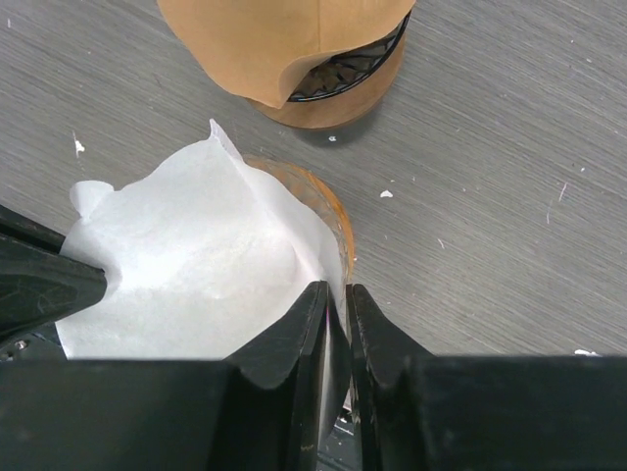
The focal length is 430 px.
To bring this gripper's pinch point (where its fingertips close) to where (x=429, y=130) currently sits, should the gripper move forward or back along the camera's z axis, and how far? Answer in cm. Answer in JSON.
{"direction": "forward", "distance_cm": 21.3}

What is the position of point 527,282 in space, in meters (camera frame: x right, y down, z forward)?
(0.191, 0.041, 0.364)

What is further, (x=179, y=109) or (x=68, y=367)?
(x=179, y=109)

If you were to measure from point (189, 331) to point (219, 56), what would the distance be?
0.104 m

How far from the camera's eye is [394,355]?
0.082 meters

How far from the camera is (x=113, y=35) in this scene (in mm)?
385

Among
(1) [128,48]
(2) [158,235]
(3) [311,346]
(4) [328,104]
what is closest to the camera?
(3) [311,346]

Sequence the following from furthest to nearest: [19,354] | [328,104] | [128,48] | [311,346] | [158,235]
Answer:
[19,354] > [128,48] > [328,104] > [158,235] > [311,346]

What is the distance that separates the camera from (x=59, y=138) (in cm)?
39.8

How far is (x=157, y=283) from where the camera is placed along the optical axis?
158mm

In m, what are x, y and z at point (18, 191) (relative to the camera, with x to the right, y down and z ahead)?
(-0.271, -0.040, 0.407)

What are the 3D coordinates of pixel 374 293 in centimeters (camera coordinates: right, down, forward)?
(5.6, 5.3, 37.9)

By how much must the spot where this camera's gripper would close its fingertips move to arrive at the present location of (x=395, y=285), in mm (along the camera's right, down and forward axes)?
(66, 25, 228)

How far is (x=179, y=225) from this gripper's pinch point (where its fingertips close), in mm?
60

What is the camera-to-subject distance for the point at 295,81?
0.166 metres

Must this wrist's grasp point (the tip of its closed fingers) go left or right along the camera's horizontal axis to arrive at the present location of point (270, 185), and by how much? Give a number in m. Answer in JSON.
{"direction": "left", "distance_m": 0.022}

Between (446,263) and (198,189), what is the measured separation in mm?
272

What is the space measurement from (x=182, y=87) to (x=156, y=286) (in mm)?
274

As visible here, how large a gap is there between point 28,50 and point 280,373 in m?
0.447

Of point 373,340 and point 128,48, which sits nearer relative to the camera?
point 373,340

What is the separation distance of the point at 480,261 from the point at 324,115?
216 millimetres

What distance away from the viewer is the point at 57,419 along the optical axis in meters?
0.032

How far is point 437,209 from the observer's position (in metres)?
0.367

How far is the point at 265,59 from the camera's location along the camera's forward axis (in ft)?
0.519

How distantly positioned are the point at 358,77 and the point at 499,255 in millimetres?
250

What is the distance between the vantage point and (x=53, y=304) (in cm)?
14.0

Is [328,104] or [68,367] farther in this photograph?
[328,104]
